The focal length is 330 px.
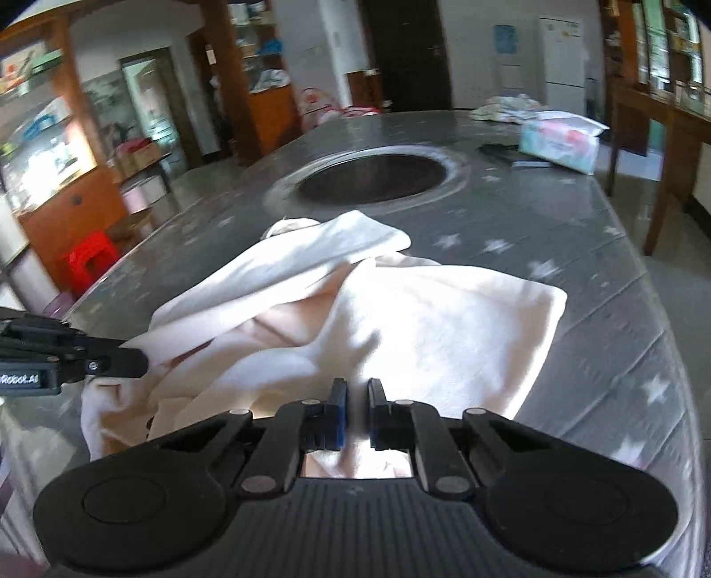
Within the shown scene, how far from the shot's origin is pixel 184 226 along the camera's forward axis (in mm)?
471

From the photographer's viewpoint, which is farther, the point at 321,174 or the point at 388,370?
the point at 321,174

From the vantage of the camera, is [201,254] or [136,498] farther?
[201,254]

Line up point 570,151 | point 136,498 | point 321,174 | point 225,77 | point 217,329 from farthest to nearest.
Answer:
point 225,77 → point 321,174 → point 570,151 → point 217,329 → point 136,498

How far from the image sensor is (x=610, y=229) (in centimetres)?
26.9

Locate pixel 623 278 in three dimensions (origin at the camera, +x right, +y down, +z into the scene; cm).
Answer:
(23.0, -2.4, 21.3)

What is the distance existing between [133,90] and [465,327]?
534.5cm

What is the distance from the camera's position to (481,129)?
62.1cm

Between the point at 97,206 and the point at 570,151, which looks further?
the point at 97,206

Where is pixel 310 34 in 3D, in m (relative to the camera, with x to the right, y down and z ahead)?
(-0.501, -3.042, 2.728)

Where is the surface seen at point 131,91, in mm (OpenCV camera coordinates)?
(-3153, -3036, 3069)

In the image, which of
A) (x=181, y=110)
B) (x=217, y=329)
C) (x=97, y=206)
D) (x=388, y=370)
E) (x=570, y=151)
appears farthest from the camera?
(x=181, y=110)

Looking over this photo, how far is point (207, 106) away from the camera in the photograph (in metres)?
3.623

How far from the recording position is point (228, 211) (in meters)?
0.474

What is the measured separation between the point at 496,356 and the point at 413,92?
15.212 feet

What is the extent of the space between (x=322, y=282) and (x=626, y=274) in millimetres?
259

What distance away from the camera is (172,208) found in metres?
2.944

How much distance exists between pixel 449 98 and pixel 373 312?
4577 mm

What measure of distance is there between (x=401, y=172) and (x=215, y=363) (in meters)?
0.406

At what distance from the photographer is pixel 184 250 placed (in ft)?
1.308

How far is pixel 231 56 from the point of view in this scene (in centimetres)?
239.3

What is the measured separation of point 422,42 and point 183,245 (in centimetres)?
446.6

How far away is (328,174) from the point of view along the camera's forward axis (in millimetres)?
516
